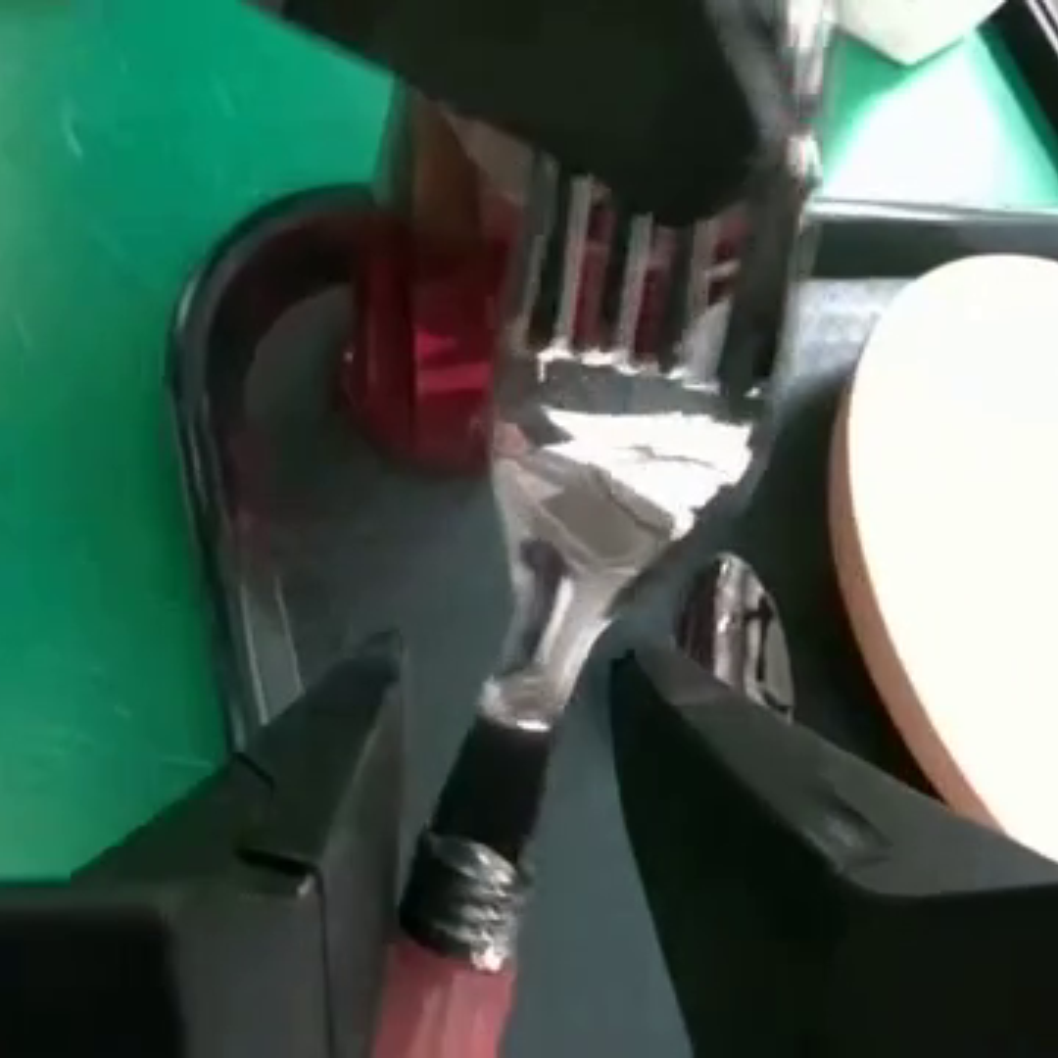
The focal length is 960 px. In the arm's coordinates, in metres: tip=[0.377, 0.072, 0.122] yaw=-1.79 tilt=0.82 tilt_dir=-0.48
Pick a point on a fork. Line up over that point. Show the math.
Fork: pixel (542, 636)
Where the gripper would land: (535, 689)
Error right in the picture ≈ -0.005 m
Error up in the picture ≈ 0.002 m
Picture right, in the arm's axes = (cos(yaw), sin(yaw)) = (cos(-1.79), sin(-1.79)) = (-0.217, -0.976)
Picture up, in the arm's axes = (-sin(yaw), cos(yaw)) = (0.976, -0.217)
Move = error right × picture right + error up × picture up = -0.005 × (-0.217, -0.976) + 0.002 × (0.976, -0.217) = (0.003, 0.004) m
Goal = tip + move = (0.377, 0.072) + (0.003, 0.004) = (0.380, 0.076) m
Length of the move = √(0.003² + 0.004²) = 0.005 m
Lined up already (within 0.02 m)? 0.005 < 0.02, so yes
